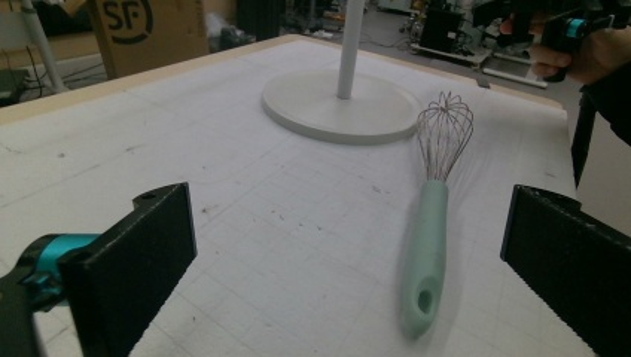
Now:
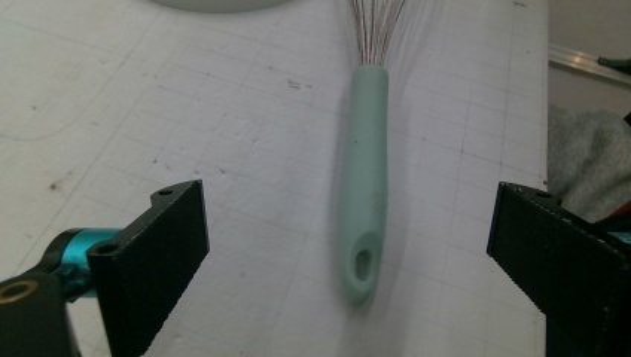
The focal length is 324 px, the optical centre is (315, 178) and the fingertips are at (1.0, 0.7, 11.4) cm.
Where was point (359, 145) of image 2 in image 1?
[426, 223]
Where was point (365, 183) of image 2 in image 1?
[429, 245]
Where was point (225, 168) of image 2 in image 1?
[321, 227]
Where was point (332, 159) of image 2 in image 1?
[401, 238]
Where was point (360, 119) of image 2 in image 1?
[427, 209]
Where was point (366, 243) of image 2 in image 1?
[428, 285]
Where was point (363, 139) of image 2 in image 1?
[430, 220]
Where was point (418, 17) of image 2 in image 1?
[471, 165]
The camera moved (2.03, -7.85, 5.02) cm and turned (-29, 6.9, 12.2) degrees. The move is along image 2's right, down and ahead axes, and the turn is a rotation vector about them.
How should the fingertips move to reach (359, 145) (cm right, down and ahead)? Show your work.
Same point in image 1: (426, 223)
Lens distortion: small
Without the rotation = (426, 223) rotated by (29, -6.9, -12.2) degrees = (379, 33)
Parallax in y = 33 - 145 = -112 px
Pixels from centre = 33 - 178 = -145 px
Depth = (focal length × move down - pixels from centre × move ahead) / parallax = (324 × (-7.85) - (-145) × 5.02) / (-112) = (-2543.4 - (-727.9)) / (-112) = -1815.5 / (-112) = 16.2 cm
Right of the camera = (x - centre x) × depth / focal length = (359 - 315) × 16.2 / 324 = 2.2 cm
Down from the camera = (y - centre y) × depth / focal length = (145 - 178) × 16.2 / 324 = -1.7 cm
Offset = (right, down, depth) - fingertips = (2.2, -1.7, 16.2) - (1.0, 0.7, 11.4) = (1.2, -2.4, 4.8) cm
Between the fingers? no
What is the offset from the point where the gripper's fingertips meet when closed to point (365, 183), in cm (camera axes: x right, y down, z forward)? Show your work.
Same point in image 1: (429, 245)
Lens distortion: small
Without the rotation = (429, 245) rotated by (29, -6.9, -12.2) degrees = (384, 56)
Parallax in y = 56 - 183 = -127 px
Pixels from centre = 56 - 178 = -122 px
Depth = (focal length × move down - pixels from centre × move ahead) / parallax = (324 × (-7.85) - (-122) × 5.02) / (-127) = (-2543.4 - (-612.44)) / (-127) = -1930.96 / (-127) = 15.2 cm
Right of the camera = (x - centre x) × depth / focal length = (365 - 315) × 15.2 / 324 = 2.3 cm
Down from the camera = (y - centre y) × depth / focal length = (183 - 178) × 15.2 / 324 = 0.2 cm
Offset = (right, down, depth) - fingertips = (2.3, 0.2, 15.2) - (1.0, 0.7, 11.4) = (1.3, -0.5, 3.8) cm
Between the fingers? no
